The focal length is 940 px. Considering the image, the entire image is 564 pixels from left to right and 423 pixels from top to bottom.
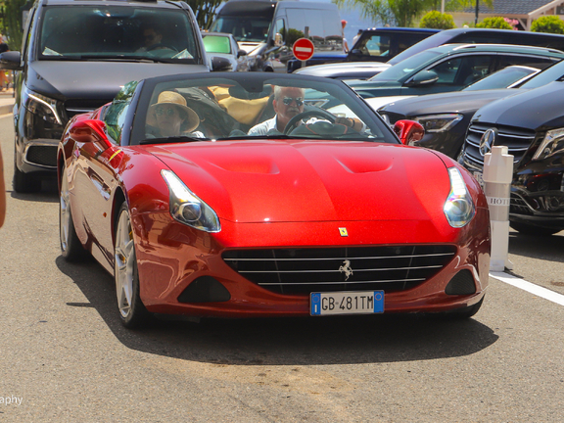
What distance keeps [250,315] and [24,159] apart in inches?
228

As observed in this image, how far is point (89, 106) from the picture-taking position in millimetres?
9422

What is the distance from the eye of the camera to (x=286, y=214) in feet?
14.2

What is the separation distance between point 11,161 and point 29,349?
8.66 metres

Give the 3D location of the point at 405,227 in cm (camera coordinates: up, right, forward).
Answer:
(-8, 58, 438)

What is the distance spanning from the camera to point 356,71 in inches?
635

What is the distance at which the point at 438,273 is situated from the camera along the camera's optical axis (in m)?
4.44

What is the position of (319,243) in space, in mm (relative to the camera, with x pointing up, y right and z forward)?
(-144, 170, 4235)

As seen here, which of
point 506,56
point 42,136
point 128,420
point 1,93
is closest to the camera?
point 128,420

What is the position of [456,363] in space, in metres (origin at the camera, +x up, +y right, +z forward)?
(-0.69, 0.79, 4.27)

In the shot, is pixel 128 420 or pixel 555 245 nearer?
pixel 128 420

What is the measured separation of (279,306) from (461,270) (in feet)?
3.00

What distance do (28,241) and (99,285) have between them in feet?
5.50

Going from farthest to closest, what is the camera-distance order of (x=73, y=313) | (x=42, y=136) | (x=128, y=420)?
(x=42, y=136) > (x=73, y=313) > (x=128, y=420)

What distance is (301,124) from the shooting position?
5.72 m

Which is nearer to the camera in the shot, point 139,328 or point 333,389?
point 333,389

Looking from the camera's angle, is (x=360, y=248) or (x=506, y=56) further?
(x=506, y=56)

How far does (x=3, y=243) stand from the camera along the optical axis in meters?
7.15

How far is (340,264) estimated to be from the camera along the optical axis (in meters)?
4.29

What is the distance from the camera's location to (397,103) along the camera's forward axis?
10.3 m

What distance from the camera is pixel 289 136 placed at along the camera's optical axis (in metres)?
5.55

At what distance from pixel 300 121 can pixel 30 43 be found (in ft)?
18.6

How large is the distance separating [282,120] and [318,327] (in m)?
1.45
